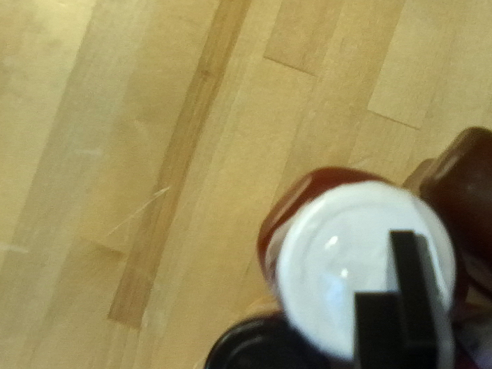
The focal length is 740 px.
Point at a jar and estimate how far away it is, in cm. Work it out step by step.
Pixel: (324, 246)
Endpoints: (276, 295), (432, 210)
Size in the image = sqrt((432 - 276)^2 + (295 - 210)^2) = 178 px
Actual size: about 5.1 cm
Depth = focal length * actual size / size in the image = 740 * 5.1 / 178 = 21.2 cm
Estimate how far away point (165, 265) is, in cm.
35.7
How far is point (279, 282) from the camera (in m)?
0.214
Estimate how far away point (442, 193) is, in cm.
24.0
